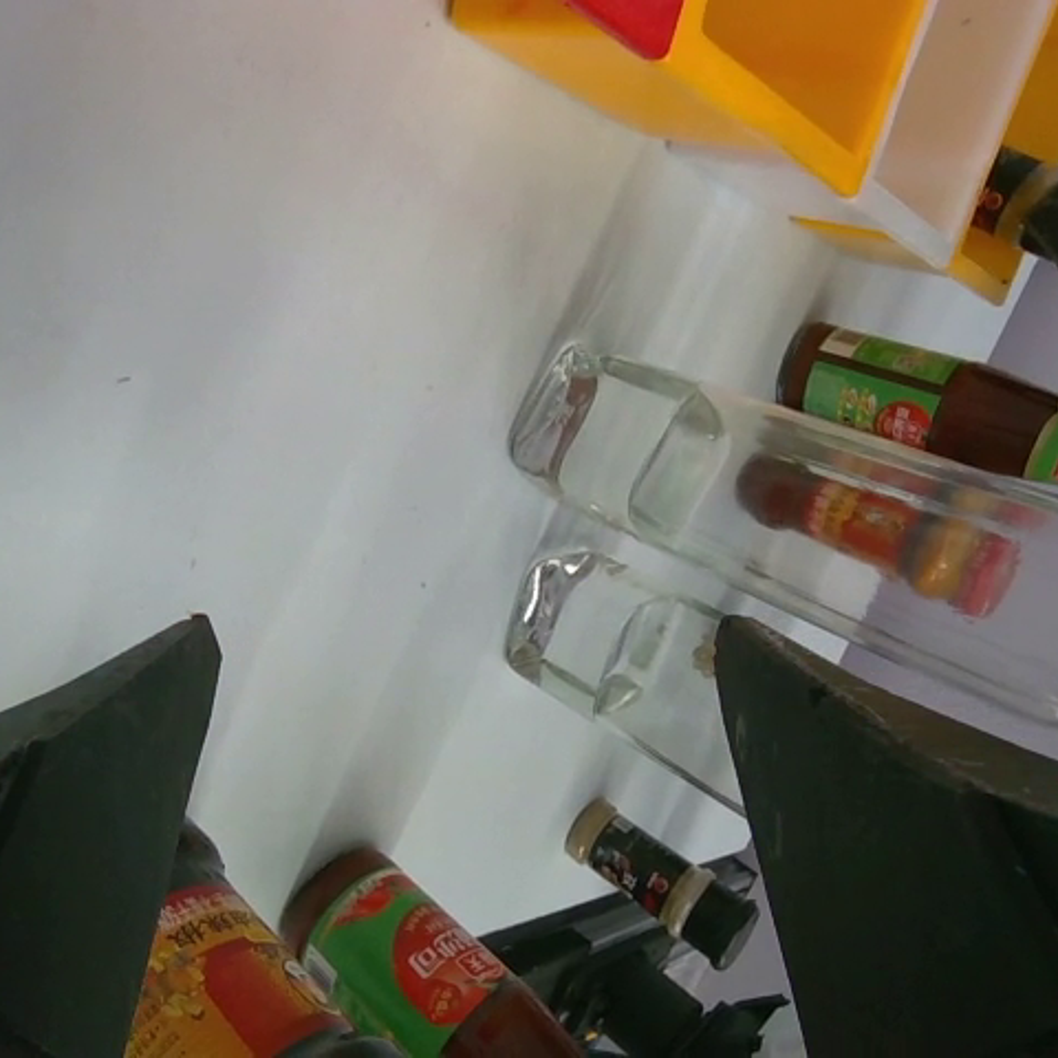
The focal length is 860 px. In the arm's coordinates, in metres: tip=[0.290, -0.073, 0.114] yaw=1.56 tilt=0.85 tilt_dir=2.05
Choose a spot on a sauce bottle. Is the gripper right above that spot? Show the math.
Sauce bottle: pixel (400, 964)
Spot straight below the gripper: (156, 456)
Error right in the picture ≈ 0.029 m
Error up in the picture ≈ -0.191 m
Picture right, in the arm's axes = (cos(yaw), sin(yaw)) = (cos(1.56), sin(1.56)) = (0.011, 1.000)
Picture up, in the arm's axes = (-sin(yaw), cos(yaw)) = (-1.000, 0.011)
Move = error right · picture right + error up · picture up = 0.029 · (0.011, 1.000) + (-0.191) · (-1.000, 0.011) = (0.191, 0.027) m
Target = tip + move = (0.290, -0.073) + (0.191, 0.027) = (0.481, -0.046) m
Distance to move = √(0.191² + 0.027²) = 0.193 m
Lined up (within 0.02 m)? 0.193 ≥ 0.02, so no
